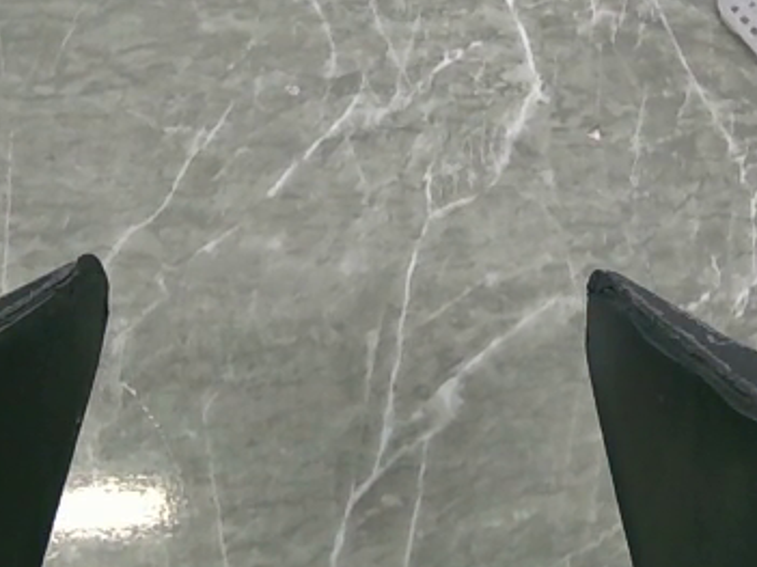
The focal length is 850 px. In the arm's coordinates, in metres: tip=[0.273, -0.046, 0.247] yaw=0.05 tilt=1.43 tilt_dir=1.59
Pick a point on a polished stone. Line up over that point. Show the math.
Polished stone: at (363, 63)
Spot straight below the gripper: (221, 517)
Error right in the image ≈ 0.052 m
Error up in the image ≈ 0.245 m
Image right, in the arm's axes = (cos(yaw), sin(yaw)) = (cos(0.05), sin(0.05)) = (0.999, 0.050)
Image up, in the arm's axes = (-sin(yaw), cos(yaw)) = (-0.050, 0.999)
Move = error right × image right + error up × image up = 0.052 × (0.999, 0.050) + 0.245 × (-0.050, 0.999) = (0.040, 0.247) m
Target = tip + move = (0.273, -0.046) + (0.040, 0.247) = (0.313, 0.201) m
Length of the move = √(0.040² + 0.247²) = 0.250 m
Lined up before moving (within 0.02 m)? 0.250 ≥ 0.02, so no
